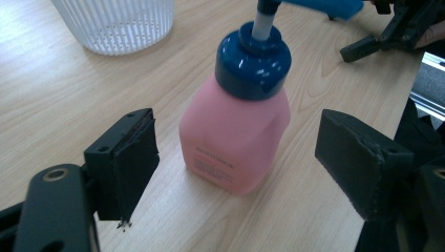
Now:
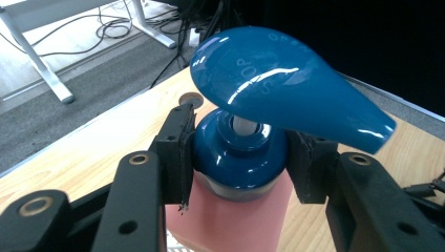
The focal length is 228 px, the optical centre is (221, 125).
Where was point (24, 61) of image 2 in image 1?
out of view
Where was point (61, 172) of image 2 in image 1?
out of view
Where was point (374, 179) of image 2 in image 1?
on the gripper
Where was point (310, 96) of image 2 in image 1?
out of view
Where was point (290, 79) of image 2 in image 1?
out of view
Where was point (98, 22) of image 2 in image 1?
out of view
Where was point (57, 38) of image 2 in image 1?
out of view
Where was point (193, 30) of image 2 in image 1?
out of view
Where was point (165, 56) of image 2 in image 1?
out of view
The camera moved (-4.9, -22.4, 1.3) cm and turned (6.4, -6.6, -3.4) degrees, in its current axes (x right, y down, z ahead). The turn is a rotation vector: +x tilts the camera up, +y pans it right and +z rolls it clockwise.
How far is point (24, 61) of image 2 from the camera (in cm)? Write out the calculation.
Same point in image 1: out of view, so can't triangulate
Estimated depth ≈ 152.1 cm
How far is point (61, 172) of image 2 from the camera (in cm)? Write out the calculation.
Same point in image 1: out of view, so can't triangulate
Estimated depth ≈ 35.4 cm
